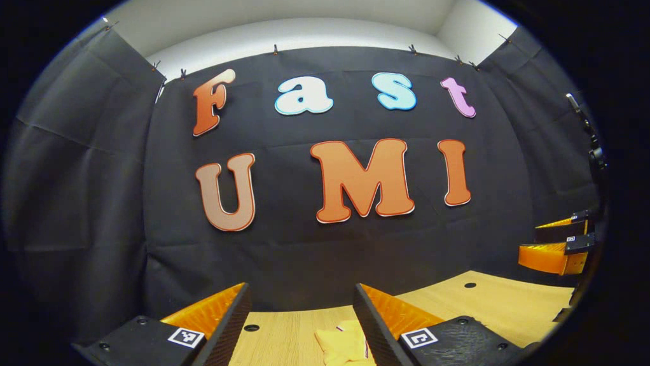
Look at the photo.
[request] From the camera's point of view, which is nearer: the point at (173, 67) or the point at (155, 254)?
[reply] the point at (155, 254)
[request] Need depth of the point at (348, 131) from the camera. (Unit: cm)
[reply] 80.1 centimetres
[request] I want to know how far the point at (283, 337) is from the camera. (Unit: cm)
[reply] 43.7 centimetres
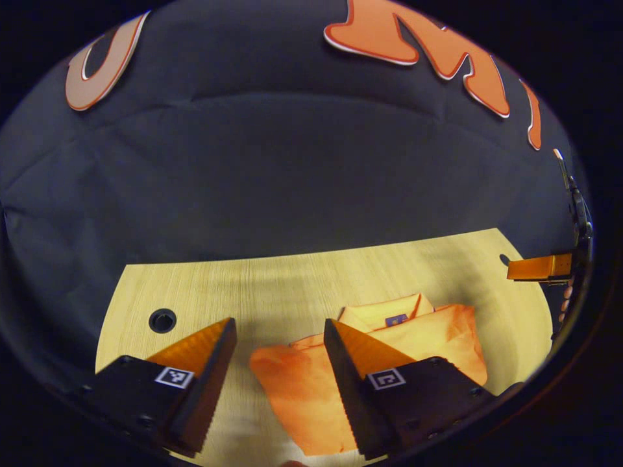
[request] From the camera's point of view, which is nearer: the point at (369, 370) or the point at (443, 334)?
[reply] the point at (369, 370)
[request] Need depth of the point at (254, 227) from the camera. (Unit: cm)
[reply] 32.9 centimetres
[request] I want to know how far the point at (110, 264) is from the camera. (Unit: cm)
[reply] 31.0 centimetres
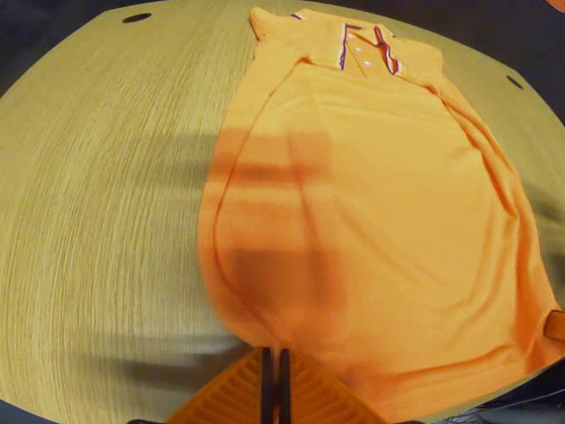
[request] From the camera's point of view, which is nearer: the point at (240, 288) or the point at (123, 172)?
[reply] the point at (240, 288)
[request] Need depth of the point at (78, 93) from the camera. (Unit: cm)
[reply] 24.0 centimetres
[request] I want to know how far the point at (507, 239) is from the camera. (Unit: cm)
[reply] 20.2 centimetres
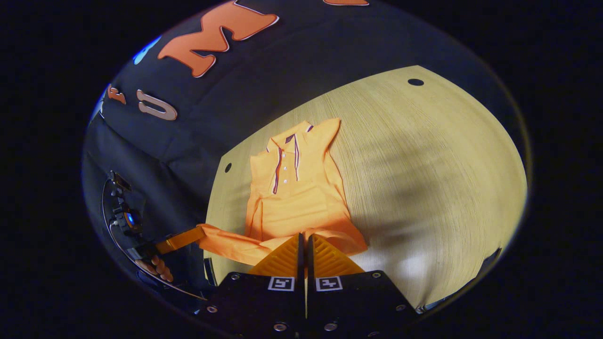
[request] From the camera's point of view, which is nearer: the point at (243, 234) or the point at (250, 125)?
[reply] the point at (243, 234)
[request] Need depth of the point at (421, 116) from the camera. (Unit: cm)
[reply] 23.5 centimetres
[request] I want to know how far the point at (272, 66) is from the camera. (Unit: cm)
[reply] 36.2 centimetres
